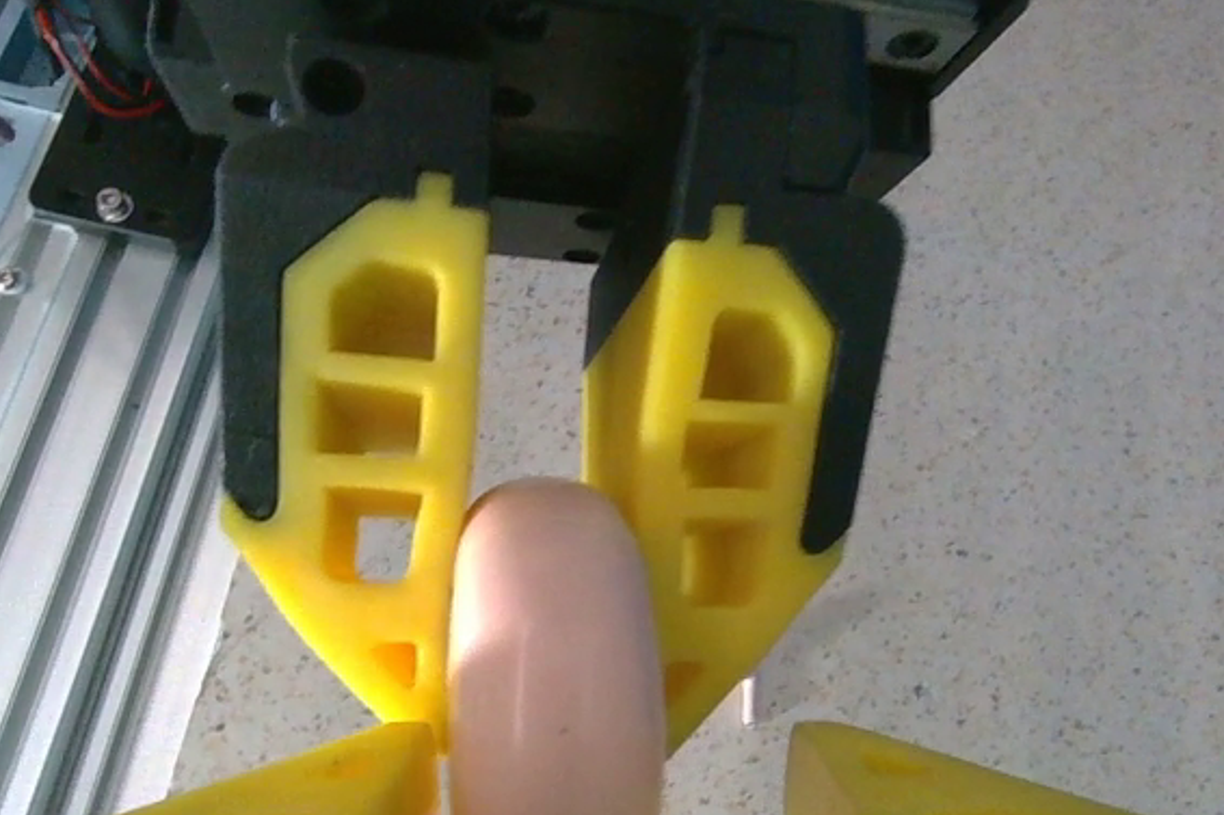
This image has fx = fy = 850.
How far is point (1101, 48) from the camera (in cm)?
47.6
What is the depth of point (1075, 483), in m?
0.391
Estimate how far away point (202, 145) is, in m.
0.361
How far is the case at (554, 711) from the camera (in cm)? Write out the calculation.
Physical size ≈ 2.0 cm
Edges: (450, 711), (664, 711)
Size in pixels = 664 − 450 = 214 px
Depth = focal length × physical size ÷ size in pixels = 850 × 2.0 ÷ 214 = 7.9 cm
